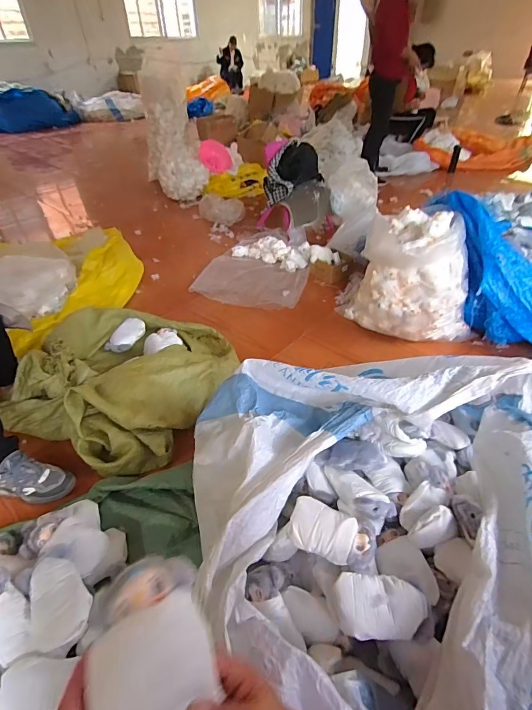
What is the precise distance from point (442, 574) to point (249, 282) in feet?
4.938

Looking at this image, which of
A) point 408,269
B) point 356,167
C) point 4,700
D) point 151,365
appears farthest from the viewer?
point 356,167

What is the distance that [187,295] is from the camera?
1.884m

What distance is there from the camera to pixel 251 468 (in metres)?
0.845

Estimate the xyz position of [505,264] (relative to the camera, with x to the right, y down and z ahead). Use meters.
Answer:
(0.900, -0.339, 1.405)

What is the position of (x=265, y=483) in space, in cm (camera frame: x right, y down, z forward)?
(-0.2, 28.2, 82.1)

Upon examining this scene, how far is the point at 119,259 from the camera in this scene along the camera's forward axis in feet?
6.136

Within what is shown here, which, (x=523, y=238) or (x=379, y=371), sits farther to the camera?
(x=523, y=238)

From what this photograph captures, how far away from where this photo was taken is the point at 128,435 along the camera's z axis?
1.111m

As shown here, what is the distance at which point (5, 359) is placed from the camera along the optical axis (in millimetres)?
1207

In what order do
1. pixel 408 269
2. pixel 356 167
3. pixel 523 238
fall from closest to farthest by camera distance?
pixel 408 269 < pixel 523 238 < pixel 356 167

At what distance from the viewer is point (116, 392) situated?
1147 millimetres

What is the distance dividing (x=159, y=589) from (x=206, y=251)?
2.066m

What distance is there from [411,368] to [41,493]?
1088mm

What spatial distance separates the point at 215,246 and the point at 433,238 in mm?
1342

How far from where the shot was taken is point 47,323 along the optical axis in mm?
1530

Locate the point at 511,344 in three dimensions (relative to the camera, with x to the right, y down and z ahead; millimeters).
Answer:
(958, -41, 1458)

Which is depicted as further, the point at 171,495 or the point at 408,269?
the point at 408,269

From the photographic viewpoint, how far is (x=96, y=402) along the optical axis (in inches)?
43.14

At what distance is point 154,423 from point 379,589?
0.729 metres

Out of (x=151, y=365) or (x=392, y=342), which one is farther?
(x=392, y=342)

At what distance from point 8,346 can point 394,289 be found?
1.352 meters

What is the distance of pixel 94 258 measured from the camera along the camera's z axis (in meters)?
1.800
